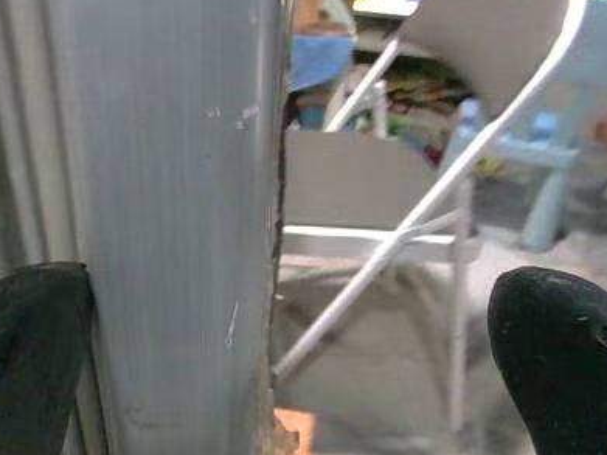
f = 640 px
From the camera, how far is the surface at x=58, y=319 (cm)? Approximately 8.0 cm.
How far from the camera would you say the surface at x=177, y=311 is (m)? Approximately 0.102 m.
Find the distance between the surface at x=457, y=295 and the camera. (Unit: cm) Approximately 91.2 cm.
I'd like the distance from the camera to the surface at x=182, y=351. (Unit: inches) Approximately 4.2 in.
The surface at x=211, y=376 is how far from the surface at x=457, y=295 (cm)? Approximately 83.6 cm.
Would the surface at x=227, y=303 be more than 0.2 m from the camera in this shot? Nope.
